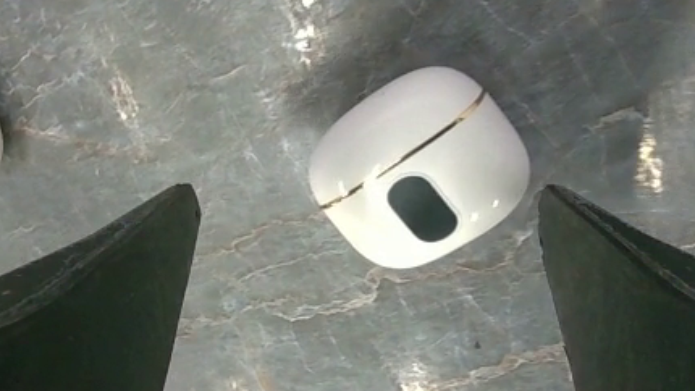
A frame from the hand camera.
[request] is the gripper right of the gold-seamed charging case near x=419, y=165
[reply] no
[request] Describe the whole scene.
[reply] A glossy white rounded case with a gold seam and a dark oval panel lies on a grey, marble-like surface with pale brownish veins. Two dark gripper fingers reach in from the lower left and lower right, and bright reflections show on the surface. A small part of another pale object is just visible at the left edge.
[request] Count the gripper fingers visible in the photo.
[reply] There are two gripper fingers visible.
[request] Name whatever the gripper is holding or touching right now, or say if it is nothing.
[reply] Nothing
